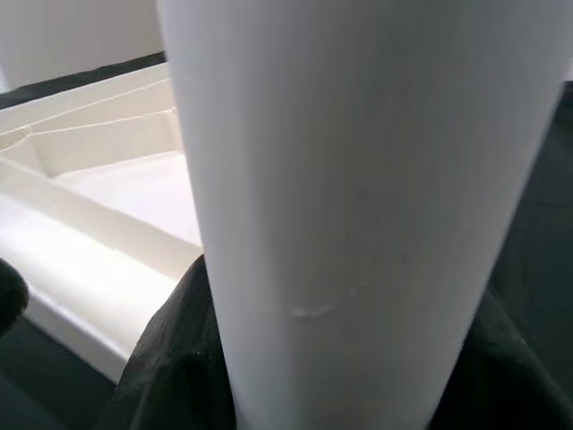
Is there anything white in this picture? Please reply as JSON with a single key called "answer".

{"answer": "yes"}

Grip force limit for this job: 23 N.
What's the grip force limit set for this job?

The grip force limit for this job is 23 N.

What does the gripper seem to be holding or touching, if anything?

Apparently a smooth, pale, tapered object

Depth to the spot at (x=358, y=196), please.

1.9 inches.

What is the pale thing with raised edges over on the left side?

A white tray or shallow container

